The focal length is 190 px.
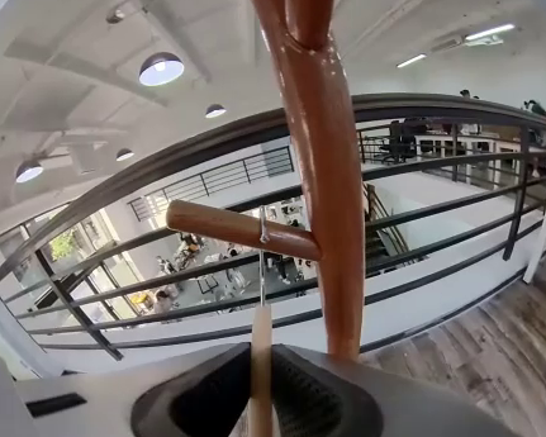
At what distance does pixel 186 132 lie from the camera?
5.092 m

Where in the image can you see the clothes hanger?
[261, 370]

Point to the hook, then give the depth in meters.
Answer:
(262, 233), 0.113 meters

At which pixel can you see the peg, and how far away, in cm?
(217,222), 10.8 cm

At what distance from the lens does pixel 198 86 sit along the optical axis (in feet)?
14.621

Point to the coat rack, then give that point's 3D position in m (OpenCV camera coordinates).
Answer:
(327, 169), at (0.027, -0.025, 0.094)

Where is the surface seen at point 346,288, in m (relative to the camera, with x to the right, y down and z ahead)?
(0.049, 0.044, 0.116)

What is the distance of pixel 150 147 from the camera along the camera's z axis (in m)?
4.924

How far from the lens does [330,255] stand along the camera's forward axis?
4.34 inches

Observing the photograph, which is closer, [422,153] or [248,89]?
[422,153]

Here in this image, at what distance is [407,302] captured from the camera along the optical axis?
0.788 m

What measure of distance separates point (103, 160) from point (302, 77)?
6.034m

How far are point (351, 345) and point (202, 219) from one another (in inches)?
6.17

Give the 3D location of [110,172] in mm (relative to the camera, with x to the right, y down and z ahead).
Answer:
(-4497, -1449, 4410)

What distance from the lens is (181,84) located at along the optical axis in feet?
13.928

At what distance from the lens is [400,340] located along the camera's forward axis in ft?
2.282

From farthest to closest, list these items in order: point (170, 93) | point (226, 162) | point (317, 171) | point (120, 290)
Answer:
1. point (226, 162)
2. point (170, 93)
3. point (120, 290)
4. point (317, 171)

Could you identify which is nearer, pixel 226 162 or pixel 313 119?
pixel 313 119

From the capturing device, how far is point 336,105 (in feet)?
0.322

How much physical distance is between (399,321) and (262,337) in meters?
0.975

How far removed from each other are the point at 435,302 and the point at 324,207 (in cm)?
111.5
